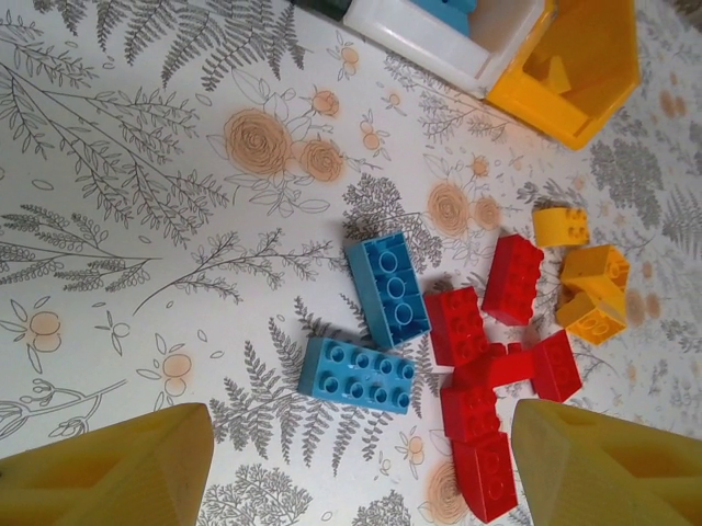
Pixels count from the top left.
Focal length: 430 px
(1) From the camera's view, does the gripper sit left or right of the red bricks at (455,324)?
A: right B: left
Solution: B
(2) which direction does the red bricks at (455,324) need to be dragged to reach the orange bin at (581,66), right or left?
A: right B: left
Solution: A
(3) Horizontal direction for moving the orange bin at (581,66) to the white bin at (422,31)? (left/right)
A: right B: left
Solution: B
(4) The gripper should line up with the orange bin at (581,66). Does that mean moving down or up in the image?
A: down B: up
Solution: B
